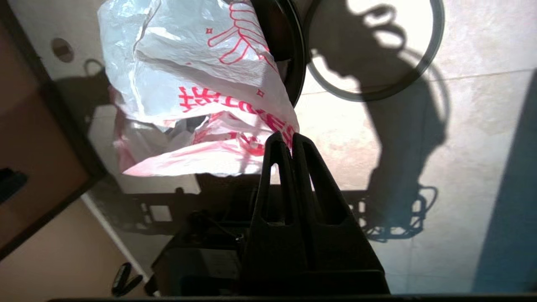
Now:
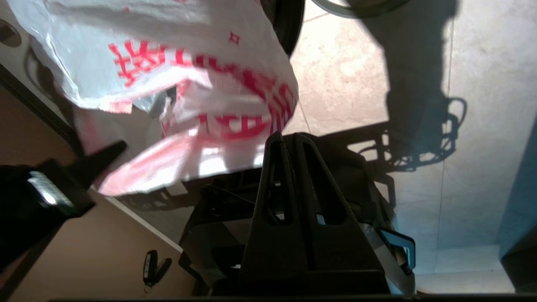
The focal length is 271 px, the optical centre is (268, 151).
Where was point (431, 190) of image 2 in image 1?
[400, 265]
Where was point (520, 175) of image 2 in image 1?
[481, 266]
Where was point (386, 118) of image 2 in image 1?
[364, 187]
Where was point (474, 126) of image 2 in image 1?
[440, 210]
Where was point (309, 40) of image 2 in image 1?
[309, 109]
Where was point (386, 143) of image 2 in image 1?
[362, 210]
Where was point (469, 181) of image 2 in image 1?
[435, 263]
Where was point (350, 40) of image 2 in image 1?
[342, 115]
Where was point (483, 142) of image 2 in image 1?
[448, 227]
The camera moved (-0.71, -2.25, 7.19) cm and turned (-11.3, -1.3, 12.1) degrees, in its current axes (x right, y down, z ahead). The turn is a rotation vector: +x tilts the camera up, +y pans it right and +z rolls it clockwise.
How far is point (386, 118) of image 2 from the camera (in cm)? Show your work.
In image 1: (364, 187)
Lens distortion: small
Corrected for the turn = (364, 187) rotated by (11.3, 1.3, -12.1) degrees = (371, 112)
Shift in x = 371 − 386 = -15 px
Pixels from centre = 371 − 268 = 103 px
Depth = (focal length × move right − pixels from centre × move ahead) ÷ shift = (271 × (-0.71) − 103 × 7.19) ÷ (-15) = (-192.41 − 740.57) ÷ (-15) = -932.98 ÷ (-15) = 62.2 cm
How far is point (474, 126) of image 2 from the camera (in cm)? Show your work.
In image 1: (440, 210)
Lens distortion: small
Corrected for the turn = (440, 210) rotated by (11.3, 1.3, -12.1) degrees = (450, 119)
Shift in x = 450 − 474 = -24 px
Pixels from centre = 450 − 268 = 182 px
Depth = (focal length × move right − pixels from centre × move ahead) ÷ shift = (271 × (-0.71) − 182 × 7.19) ÷ (-24) = (-192.41 − 1308.58) ÷ (-24) = -1500.99 ÷ (-24) = 62.5 cm
